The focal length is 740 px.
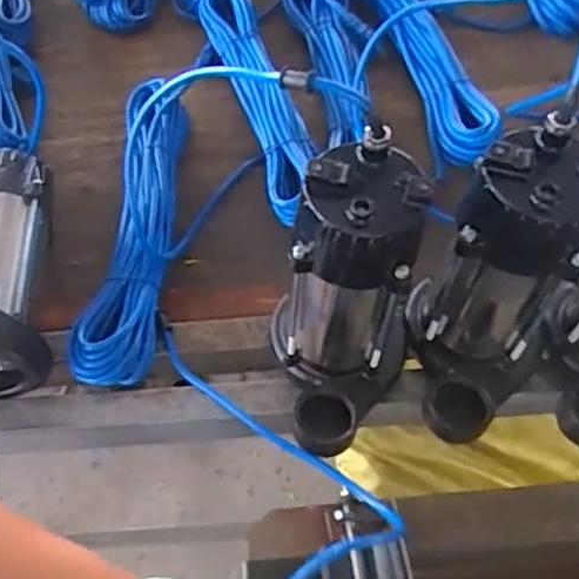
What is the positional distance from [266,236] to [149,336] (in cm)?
16.4

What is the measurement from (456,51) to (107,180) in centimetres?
43.8

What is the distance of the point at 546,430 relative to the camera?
1363 millimetres

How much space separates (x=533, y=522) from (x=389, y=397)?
152 millimetres

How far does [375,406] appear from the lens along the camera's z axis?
683 mm

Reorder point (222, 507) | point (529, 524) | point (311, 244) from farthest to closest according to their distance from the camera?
point (222, 507) → point (529, 524) → point (311, 244)

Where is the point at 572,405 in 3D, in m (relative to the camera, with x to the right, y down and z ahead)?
(0.237, 0.099, 0.662)

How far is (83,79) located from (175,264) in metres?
0.31

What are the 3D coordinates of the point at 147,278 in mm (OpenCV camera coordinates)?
(-135, -10, 688)

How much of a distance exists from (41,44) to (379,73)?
44.0 cm

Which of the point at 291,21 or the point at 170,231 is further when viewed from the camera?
the point at 291,21

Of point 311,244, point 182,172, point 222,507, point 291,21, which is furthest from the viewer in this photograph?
point 222,507

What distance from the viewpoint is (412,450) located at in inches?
53.62

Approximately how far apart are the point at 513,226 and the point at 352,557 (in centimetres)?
27.1

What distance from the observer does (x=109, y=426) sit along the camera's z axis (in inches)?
25.53

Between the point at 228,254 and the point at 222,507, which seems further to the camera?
the point at 222,507

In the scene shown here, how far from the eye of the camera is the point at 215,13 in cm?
86.4

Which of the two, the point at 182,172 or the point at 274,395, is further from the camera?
the point at 182,172

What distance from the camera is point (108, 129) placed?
0.82 meters

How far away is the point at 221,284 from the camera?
74.1 centimetres

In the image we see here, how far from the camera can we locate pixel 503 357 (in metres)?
0.67

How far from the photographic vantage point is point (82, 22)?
947 millimetres

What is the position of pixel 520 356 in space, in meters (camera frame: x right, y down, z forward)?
(0.196, 0.058, 0.666)
